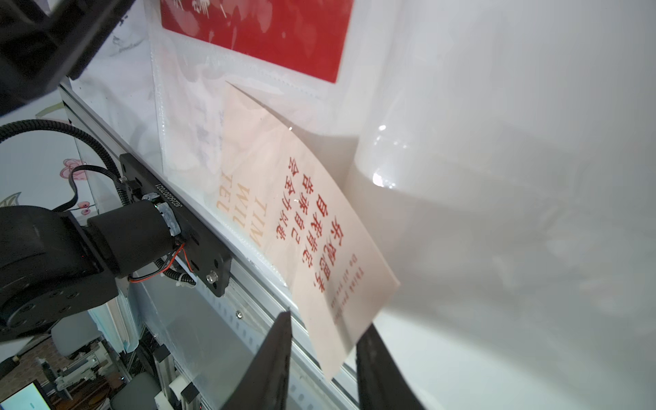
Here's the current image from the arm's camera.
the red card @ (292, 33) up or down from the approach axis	Up.
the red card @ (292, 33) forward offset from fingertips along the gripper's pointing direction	0.057 m.
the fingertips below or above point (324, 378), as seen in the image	Above.
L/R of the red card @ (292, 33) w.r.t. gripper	Left.
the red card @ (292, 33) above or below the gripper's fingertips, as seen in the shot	Above.
